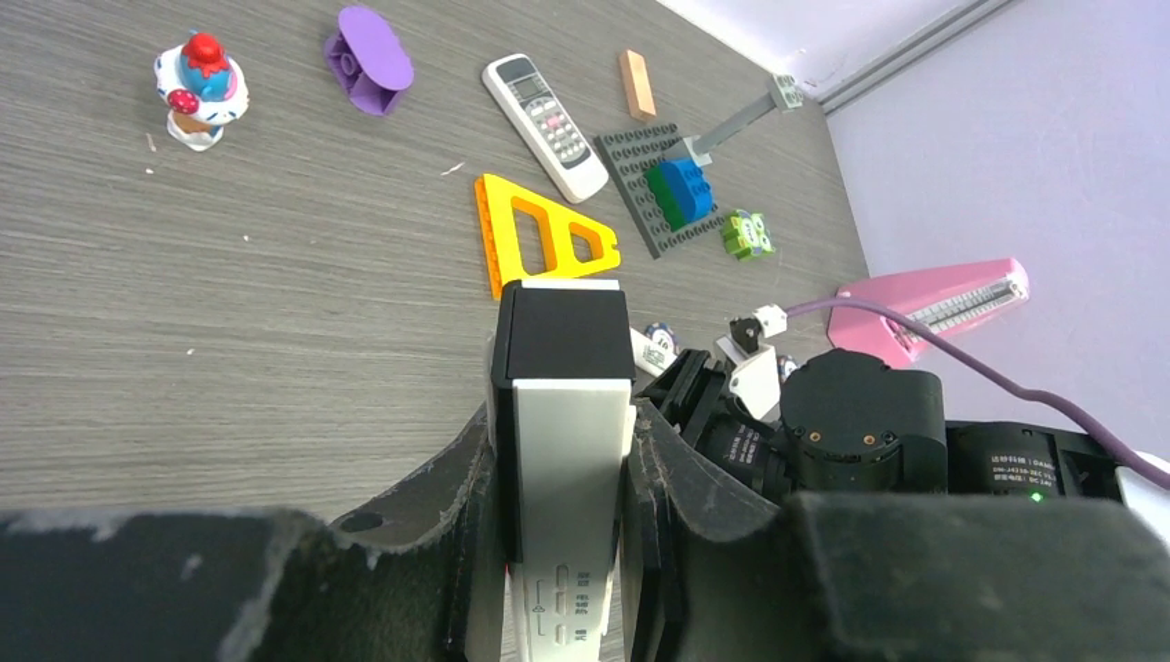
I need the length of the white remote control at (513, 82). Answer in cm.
13.4 centimeters.
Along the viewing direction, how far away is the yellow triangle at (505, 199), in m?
0.449 meters.
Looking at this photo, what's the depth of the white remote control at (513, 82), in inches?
19.5 inches.
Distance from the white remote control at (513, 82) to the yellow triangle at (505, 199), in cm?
11.7 centimeters.
